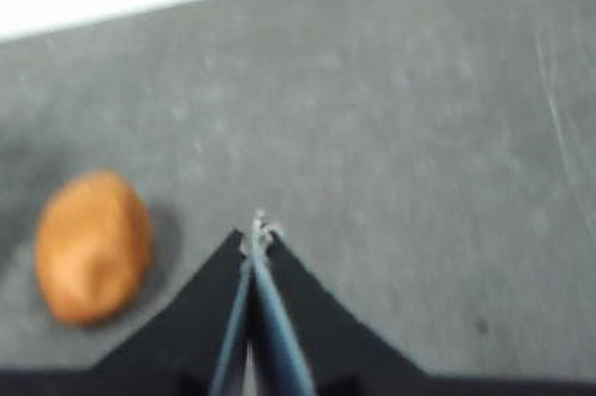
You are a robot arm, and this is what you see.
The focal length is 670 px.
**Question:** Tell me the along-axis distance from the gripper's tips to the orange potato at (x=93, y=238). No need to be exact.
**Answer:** Approximately 7 in.

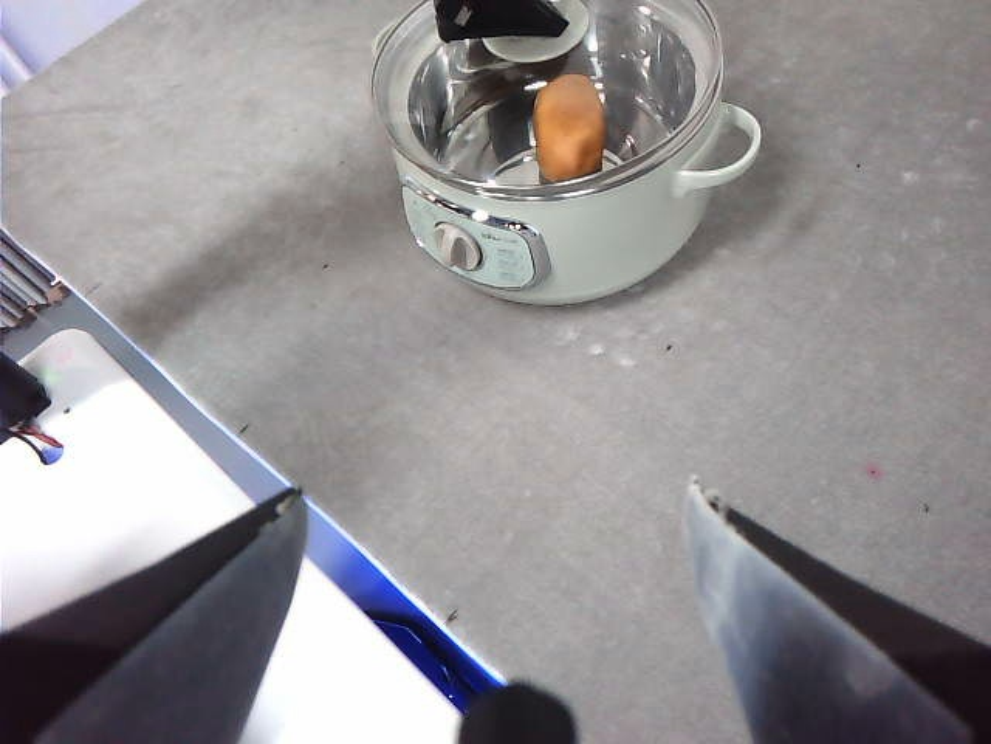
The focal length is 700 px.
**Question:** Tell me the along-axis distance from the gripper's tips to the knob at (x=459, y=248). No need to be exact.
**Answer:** Approximately 14 in.

